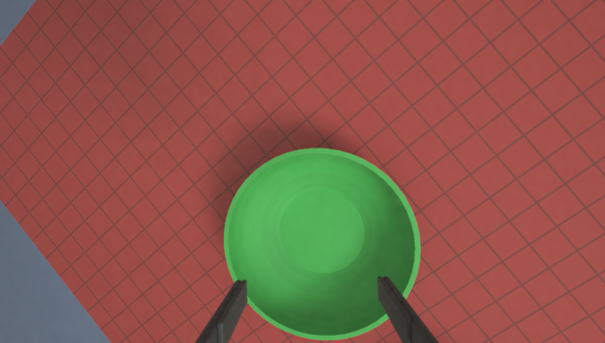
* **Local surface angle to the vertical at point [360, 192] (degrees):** 62°
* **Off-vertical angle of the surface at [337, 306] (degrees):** 48°
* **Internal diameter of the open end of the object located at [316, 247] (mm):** 127 mm
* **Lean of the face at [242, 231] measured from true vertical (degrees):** 35°
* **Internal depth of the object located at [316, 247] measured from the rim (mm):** 33 mm
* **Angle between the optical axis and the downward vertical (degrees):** 10°
